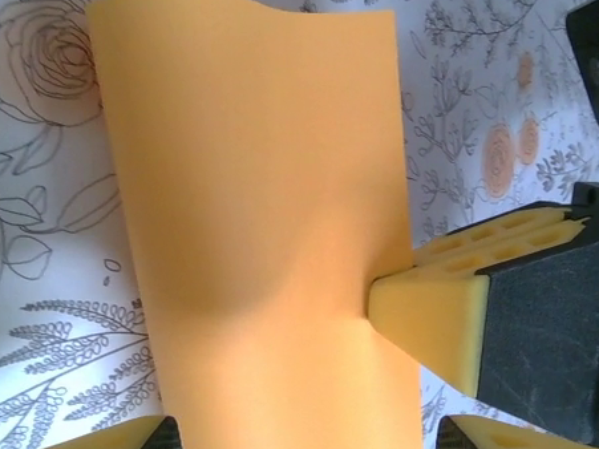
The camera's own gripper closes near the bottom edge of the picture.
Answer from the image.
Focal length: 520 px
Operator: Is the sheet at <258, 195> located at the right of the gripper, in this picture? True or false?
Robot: false
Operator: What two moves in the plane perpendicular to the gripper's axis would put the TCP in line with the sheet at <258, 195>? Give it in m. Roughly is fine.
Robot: To center the sheet at <258, 195> on the tool axis, the gripper moves 0.01 metres to the left and 0.03 metres up.
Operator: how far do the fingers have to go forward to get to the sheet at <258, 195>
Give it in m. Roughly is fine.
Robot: Along the gripper's pointing direction, the sheet at <258, 195> lies ahead of the fingertips by 0.05 metres.
